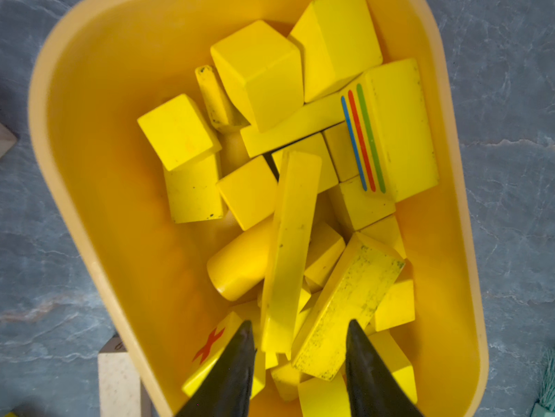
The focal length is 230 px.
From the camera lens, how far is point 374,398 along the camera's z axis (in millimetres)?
65

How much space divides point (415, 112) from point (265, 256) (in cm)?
10.1

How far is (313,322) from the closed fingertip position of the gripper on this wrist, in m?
0.050

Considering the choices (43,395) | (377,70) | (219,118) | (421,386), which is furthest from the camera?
(43,395)

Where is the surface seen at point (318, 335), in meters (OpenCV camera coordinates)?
(0.026, 0.071, 0.140)

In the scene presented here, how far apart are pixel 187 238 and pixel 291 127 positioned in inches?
3.63

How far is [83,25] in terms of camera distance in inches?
3.31

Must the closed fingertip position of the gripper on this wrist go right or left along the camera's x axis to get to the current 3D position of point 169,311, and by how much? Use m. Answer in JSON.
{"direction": "left", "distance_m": 0.062}

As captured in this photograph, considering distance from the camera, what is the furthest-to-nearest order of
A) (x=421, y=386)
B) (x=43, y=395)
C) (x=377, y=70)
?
(x=43, y=395) > (x=421, y=386) > (x=377, y=70)

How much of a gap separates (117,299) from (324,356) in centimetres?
11.5

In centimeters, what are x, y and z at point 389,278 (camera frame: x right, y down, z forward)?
(6.4, 3.7, 12.8)

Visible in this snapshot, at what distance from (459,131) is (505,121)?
0.042 metres

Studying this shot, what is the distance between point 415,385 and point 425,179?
126 mm

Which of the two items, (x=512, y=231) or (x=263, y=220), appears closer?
(x=263, y=220)

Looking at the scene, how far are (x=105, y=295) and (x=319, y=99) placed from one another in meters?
0.124

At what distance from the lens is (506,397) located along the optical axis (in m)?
0.212

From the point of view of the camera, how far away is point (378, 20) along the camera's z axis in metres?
0.100

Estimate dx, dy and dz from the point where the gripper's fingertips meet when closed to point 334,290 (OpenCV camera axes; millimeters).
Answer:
(24, -5, 36)

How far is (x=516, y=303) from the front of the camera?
19.5 cm

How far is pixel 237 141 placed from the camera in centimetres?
14.9

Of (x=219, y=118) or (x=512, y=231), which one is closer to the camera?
(x=219, y=118)

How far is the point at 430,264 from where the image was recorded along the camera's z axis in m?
0.135

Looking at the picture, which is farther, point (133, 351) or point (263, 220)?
point (263, 220)

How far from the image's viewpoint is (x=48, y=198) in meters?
0.154

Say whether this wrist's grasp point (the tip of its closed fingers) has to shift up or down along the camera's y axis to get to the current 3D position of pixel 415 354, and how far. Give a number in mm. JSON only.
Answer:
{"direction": "down", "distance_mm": 47}

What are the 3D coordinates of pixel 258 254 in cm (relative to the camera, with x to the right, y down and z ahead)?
(-1.0, 2.4, 13.3)

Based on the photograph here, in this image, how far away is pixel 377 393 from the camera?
6.4cm
